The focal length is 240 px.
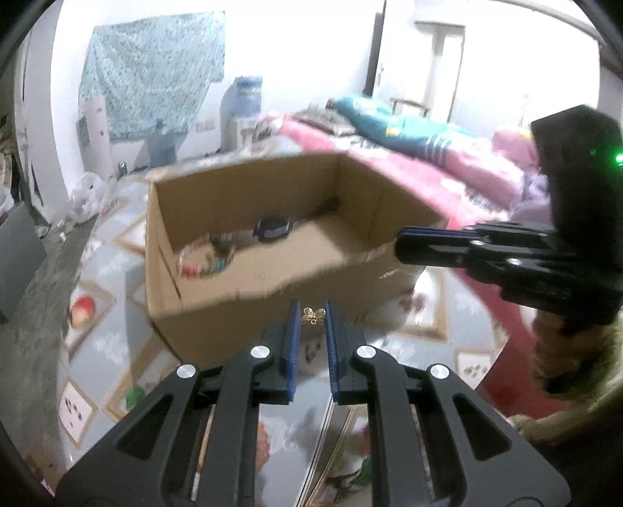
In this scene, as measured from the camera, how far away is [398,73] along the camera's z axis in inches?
87.39

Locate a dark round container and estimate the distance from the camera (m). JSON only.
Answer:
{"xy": [273, 229], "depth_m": 0.354}

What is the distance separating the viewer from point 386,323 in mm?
268

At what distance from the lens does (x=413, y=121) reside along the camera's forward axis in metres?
1.10

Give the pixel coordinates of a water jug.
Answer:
(241, 105)

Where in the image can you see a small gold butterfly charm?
(314, 315)

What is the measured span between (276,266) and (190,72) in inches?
84.13

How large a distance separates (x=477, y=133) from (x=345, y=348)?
2.86 m

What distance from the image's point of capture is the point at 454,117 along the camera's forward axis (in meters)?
2.12

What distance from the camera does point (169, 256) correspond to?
10.39 inches

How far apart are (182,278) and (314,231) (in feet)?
0.70

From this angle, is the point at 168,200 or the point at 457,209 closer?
the point at 168,200

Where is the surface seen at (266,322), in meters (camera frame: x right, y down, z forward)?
(-0.035, 0.056, 0.172)

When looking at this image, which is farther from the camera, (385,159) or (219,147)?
(219,147)

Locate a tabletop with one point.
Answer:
[105,343]

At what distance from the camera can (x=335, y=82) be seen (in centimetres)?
216.4

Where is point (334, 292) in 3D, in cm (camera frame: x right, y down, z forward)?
(1.8, 3.6, 19.5)

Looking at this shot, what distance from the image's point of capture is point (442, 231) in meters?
0.13

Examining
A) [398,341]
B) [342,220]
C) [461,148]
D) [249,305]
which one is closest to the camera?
[249,305]

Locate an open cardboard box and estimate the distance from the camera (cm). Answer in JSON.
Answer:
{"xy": [249, 273], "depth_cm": 30.3}

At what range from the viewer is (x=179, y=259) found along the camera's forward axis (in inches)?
11.88

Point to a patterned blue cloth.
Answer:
(152, 70)

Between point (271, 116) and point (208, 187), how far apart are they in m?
0.81
